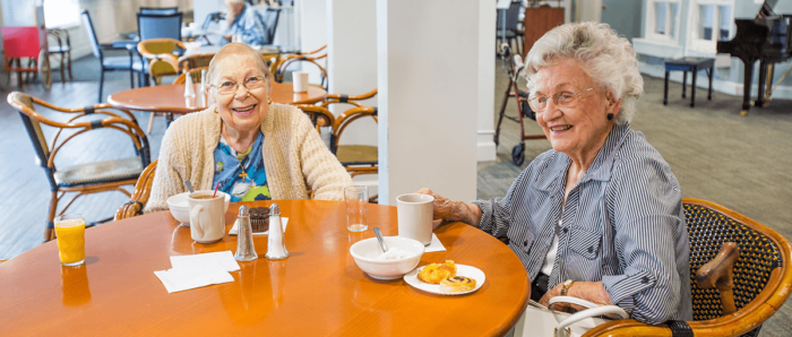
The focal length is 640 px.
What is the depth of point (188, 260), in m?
1.386
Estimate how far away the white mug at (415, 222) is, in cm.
146.4
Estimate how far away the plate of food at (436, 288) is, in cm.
125.1
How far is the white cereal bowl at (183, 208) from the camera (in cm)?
161.0
